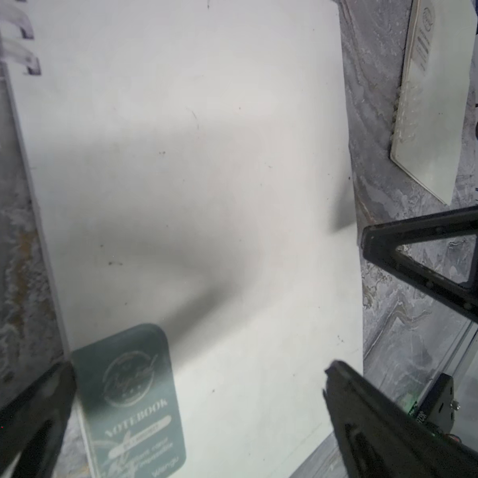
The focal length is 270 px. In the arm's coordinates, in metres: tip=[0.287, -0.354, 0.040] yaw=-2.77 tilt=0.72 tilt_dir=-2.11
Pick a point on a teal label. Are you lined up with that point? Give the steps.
Teal label: at (123, 367)
Where the gripper would land if lowered vertically: (166, 345)
Error right in the picture ≈ -0.019 m
Error up in the picture ≈ -0.003 m
Picture right, in the arm's axes = (cos(yaw), sin(yaw)) = (cos(-2.77), sin(-2.77)) = (-0.932, -0.363)
Picture up, in the arm's axes = (-sin(yaw), cos(yaw)) = (0.363, -0.932)
Move = error right × picture right + error up × picture up = -0.019 × (-0.932, -0.363) + (-0.003) × (0.363, -0.932) = (0.017, 0.010) m
New position = tip + move = (0.287, -0.354) + (0.017, 0.010) = (0.304, -0.344) m
Length of the move = √(0.017² + 0.010²) = 0.01972 m
Lined up (within 0.02 m)? 0.01972 < 0.02, so yes
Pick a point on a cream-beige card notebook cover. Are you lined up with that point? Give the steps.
Cream-beige card notebook cover: at (426, 148)
Where the gripper would land if lowered vertically: (166, 345)
Error right in the picture ≈ 0.269 m
Error up in the picture ≈ 0.109 m
Picture right, in the arm's axes = (cos(yaw), sin(yaw)) = (cos(-2.77), sin(-2.77)) = (-0.932, -0.363)
Picture up, in the arm's axes = (-sin(yaw), cos(yaw)) = (0.363, -0.932)
Move = error right × picture right + error up × picture up = 0.269 × (-0.932, -0.363) + 0.109 × (0.363, -0.932) = (-0.211, -0.199) m
New position = tip + move = (0.287, -0.354) + (-0.211, -0.199) = (0.076, -0.553) m
Length of the move = √((-0.211)² + (-0.199)²) = 0.290 m
Lined up (within 0.02 m)? 0.290 ≥ 0.02, so no
